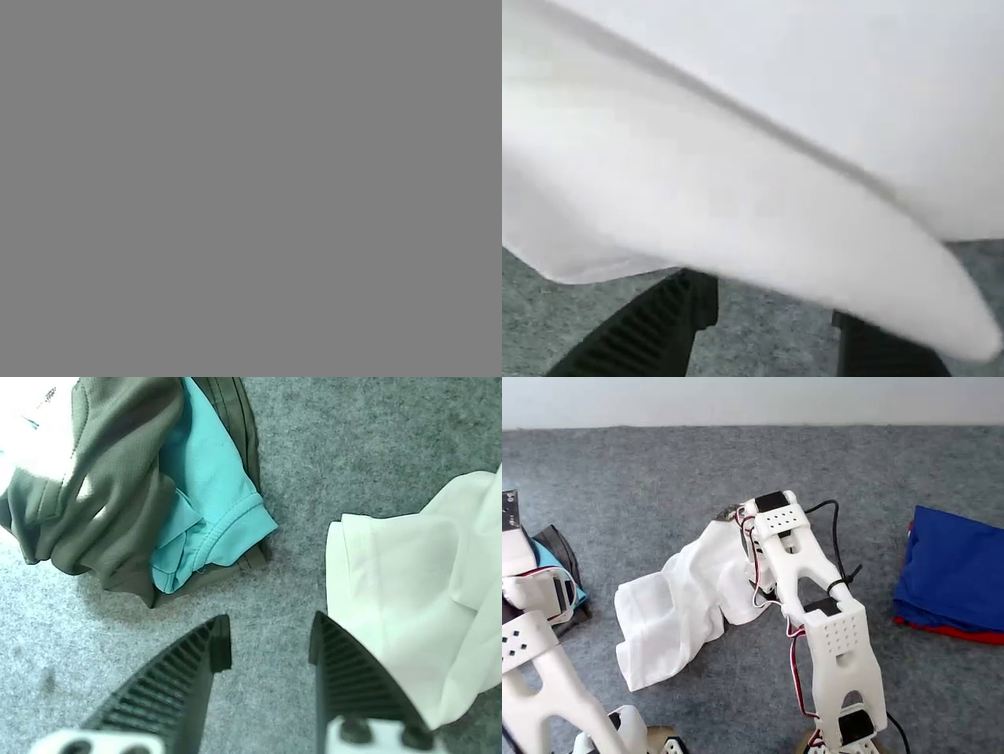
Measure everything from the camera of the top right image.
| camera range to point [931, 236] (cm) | 11 |
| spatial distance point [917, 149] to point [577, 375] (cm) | 9 |
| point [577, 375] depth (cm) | 8 |
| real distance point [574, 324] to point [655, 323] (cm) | 8 |
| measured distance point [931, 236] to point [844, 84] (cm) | 5 |
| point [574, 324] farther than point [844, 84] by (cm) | 6 |
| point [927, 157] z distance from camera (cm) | 11 |
